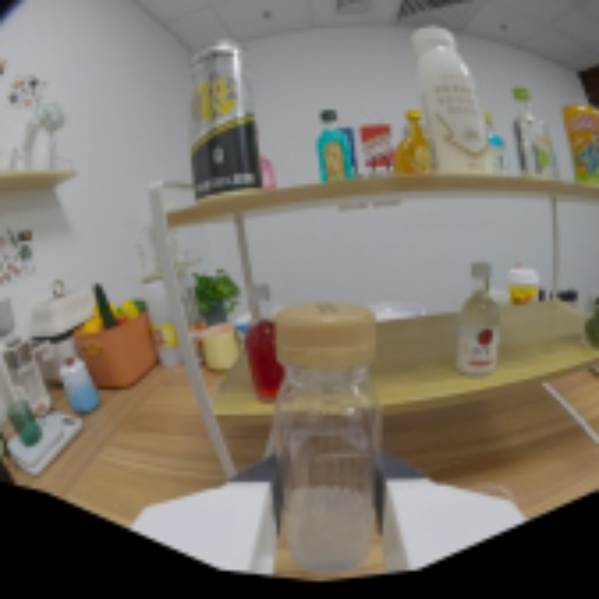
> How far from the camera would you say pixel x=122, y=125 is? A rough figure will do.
The camera is 44 in from pixel x=122, y=125.
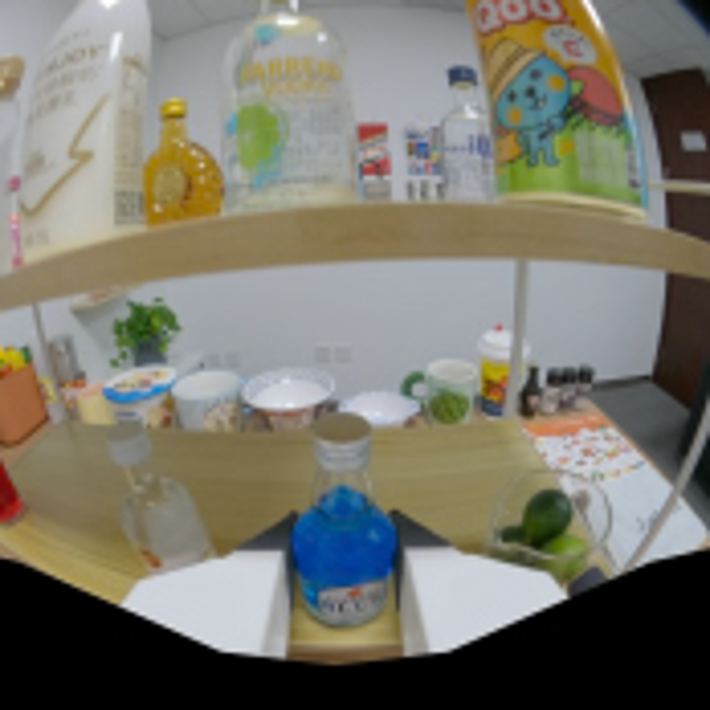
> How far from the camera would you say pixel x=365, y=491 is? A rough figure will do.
The camera is 5 in from pixel x=365, y=491.
